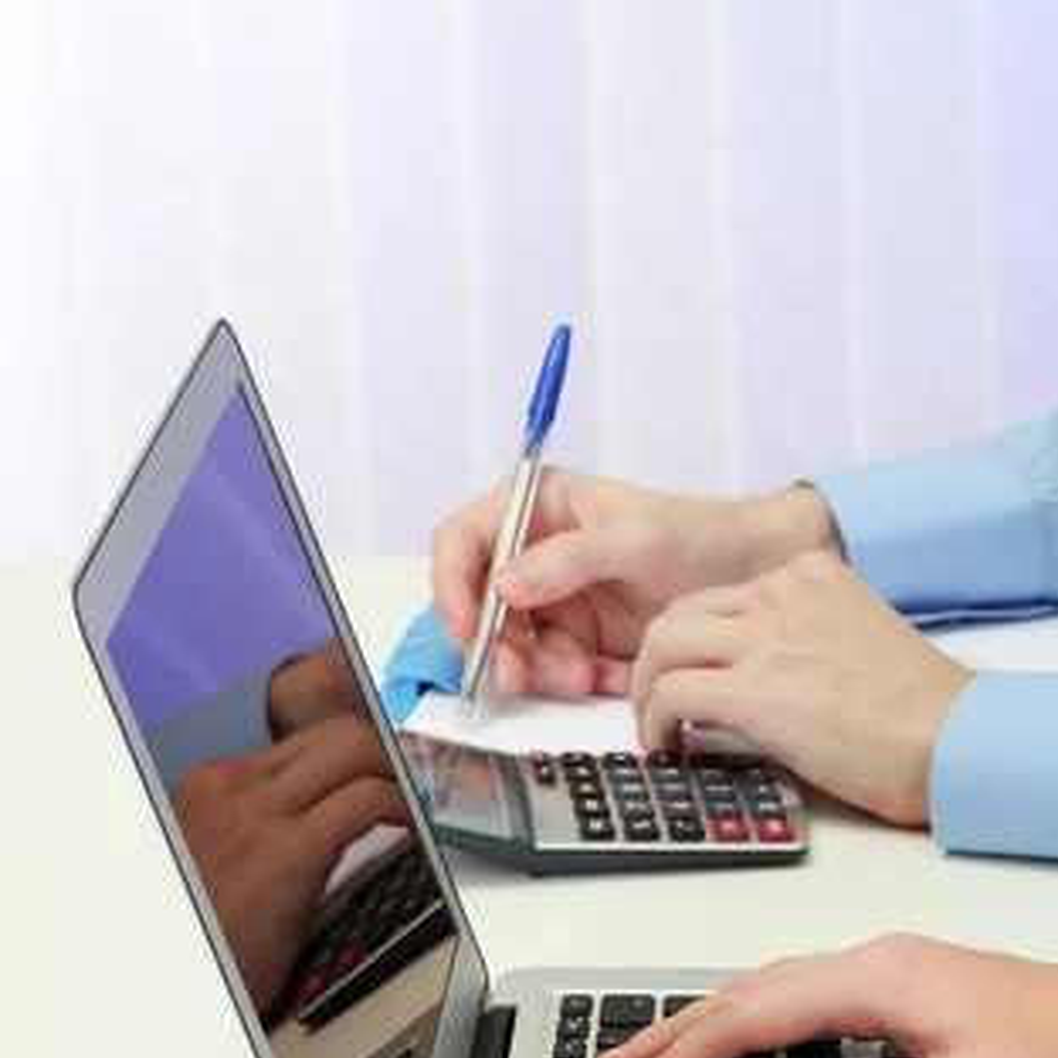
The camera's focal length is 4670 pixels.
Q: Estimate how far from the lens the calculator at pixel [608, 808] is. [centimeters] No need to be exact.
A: approximately 146cm
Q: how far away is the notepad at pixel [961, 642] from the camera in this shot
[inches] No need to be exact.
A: approximately 65in
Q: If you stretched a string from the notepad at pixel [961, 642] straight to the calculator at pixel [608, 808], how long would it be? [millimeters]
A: approximately 233mm
